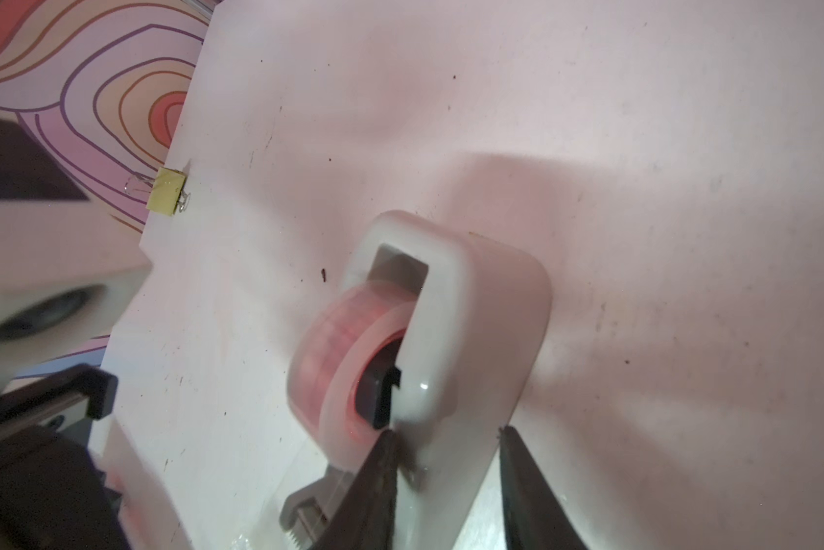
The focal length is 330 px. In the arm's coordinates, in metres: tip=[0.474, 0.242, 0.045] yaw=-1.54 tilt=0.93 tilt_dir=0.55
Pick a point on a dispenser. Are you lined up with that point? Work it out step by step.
Dispenser: pixel (476, 321)
Going straight down, the gripper lands at: (456, 447)
Error right in the picture ~ 0.013 m
Error up in the picture ~ 0.032 m
Picture right, in the arm's axes = (cos(yaw), sin(yaw)) = (cos(-1.54), sin(-1.54)) = (0.031, -1.000)
Picture up, in the arm's axes = (-sin(yaw), cos(yaw)) = (1.000, 0.031)
Move = error right * picture right + error up * picture up = 0.013 * (0.031, -1.000) + 0.032 * (1.000, 0.031) = (0.032, -0.012) m
Goal = tip + move = (0.474, 0.242) + (0.032, -0.012) = (0.506, 0.230) m
Distance to move = sqrt(0.032**2 + (-0.012)**2) = 0.034 m
Lined up (within 0.02 m)? 0.034 >= 0.02, so no
